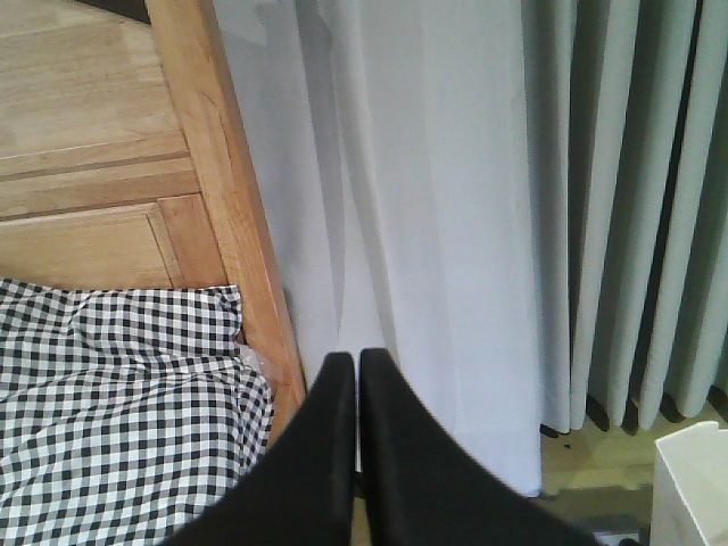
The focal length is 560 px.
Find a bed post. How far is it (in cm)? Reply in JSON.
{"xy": [185, 29], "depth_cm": 66.8}
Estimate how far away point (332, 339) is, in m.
0.972
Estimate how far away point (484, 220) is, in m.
0.875
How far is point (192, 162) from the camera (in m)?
0.745
